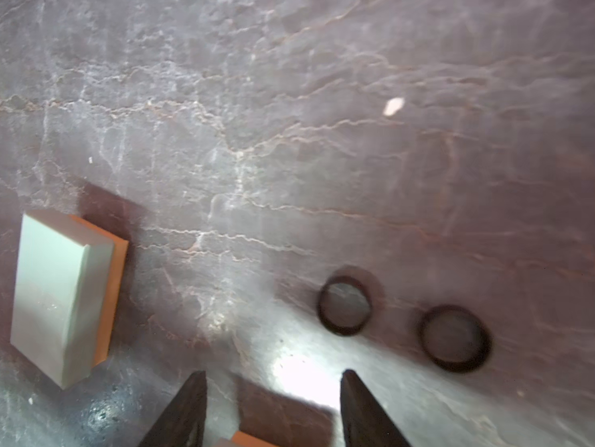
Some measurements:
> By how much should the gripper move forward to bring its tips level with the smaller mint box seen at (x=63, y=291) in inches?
1.9
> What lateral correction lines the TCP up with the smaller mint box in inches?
left by 4.2
